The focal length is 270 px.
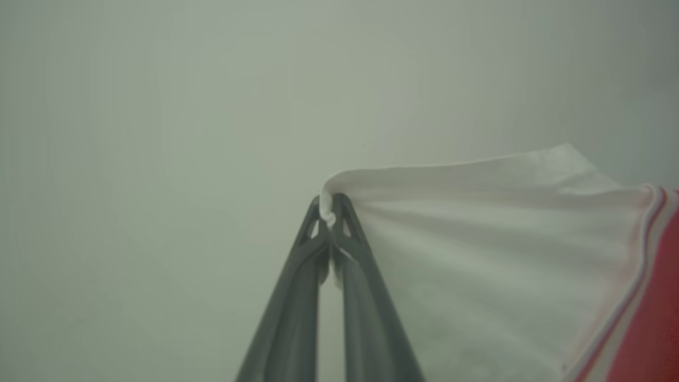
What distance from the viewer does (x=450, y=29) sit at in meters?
0.399

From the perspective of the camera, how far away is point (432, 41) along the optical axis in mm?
398

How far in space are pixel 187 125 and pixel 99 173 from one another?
0.461 ft

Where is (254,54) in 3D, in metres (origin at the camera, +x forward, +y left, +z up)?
(0.373, 0.121, 0.194)

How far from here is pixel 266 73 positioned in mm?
377

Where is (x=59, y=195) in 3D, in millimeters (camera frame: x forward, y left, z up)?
(363, 395, -7)

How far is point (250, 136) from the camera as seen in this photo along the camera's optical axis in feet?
1.249

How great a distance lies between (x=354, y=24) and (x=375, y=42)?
0.041 metres

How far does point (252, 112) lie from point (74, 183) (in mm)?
270

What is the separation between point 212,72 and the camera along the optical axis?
369mm

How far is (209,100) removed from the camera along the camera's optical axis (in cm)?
37.1

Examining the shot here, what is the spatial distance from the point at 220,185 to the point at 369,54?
0.291m

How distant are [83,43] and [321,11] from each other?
1.131 ft

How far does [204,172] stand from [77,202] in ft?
0.603

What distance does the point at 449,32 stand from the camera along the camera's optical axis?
399mm

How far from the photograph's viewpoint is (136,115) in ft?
1.196

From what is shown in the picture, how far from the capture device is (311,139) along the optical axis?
0.398 metres

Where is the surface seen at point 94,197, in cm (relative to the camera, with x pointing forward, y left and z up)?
(36.5, 34.2, -1.0)
